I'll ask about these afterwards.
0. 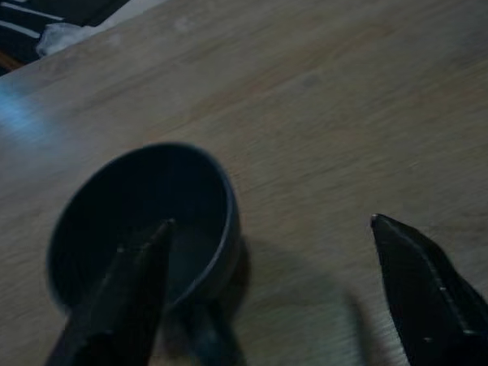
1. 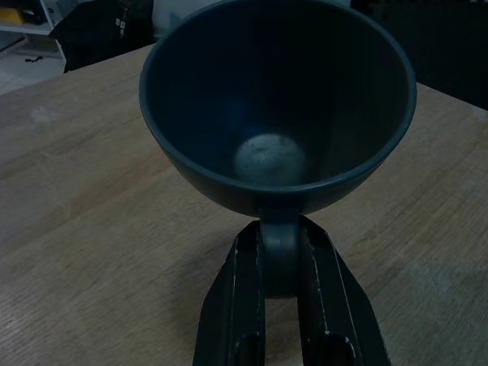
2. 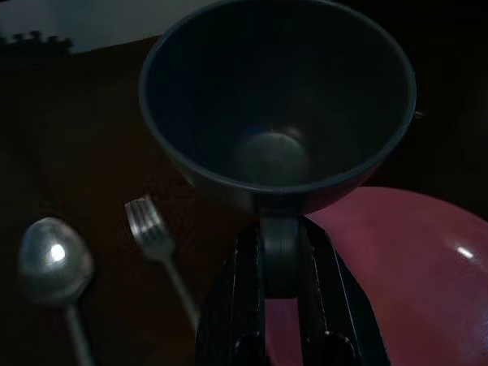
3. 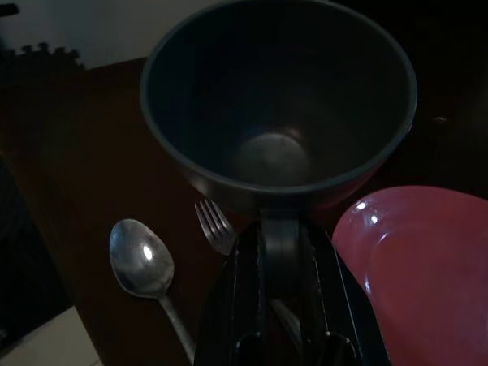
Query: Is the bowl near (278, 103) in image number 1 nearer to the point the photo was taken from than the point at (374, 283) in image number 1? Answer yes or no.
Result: Yes.
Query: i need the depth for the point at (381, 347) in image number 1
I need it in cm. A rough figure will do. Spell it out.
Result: Six centimetres.
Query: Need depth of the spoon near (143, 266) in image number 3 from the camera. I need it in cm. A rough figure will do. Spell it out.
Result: Twenty-eight centimetres.
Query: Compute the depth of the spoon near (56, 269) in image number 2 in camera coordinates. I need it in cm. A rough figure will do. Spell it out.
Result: Twenty-five centimetres.
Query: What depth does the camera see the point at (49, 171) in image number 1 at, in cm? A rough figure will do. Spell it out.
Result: Twenty-six centimetres.
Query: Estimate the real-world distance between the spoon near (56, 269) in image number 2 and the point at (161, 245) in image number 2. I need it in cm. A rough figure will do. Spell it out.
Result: Eight centimetres.
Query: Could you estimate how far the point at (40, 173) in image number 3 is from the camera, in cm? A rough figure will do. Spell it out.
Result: Thirty-eight centimetres.
